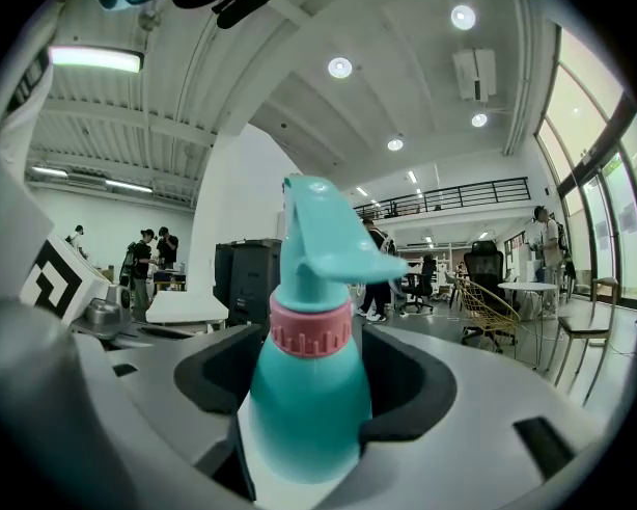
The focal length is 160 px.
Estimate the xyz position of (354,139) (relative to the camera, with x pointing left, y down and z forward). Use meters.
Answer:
(-1.444, -4.523, 5.220)

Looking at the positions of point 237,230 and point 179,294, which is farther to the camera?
point 237,230

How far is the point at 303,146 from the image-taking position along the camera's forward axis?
557.1cm

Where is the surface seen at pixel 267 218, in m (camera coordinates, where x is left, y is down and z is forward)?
(0.951, -0.671, 2.757)

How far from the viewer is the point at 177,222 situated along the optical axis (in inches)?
131.36

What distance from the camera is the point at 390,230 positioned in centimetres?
554.5

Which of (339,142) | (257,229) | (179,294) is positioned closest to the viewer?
(179,294)

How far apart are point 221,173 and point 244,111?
28.59 inches

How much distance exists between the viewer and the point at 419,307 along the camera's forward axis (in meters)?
2.728

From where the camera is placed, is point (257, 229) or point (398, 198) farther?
point (398, 198)

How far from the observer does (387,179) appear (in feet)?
19.165

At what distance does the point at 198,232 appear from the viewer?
4.290ft

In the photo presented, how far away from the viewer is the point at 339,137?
518.8 cm

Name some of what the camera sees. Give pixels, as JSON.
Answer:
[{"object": "teal spray bottle", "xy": [307, 391]}]

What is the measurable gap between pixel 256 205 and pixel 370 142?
17.960ft

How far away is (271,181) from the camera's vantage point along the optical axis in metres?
2.837

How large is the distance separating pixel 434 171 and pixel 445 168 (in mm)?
612

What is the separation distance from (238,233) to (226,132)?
145.1 centimetres
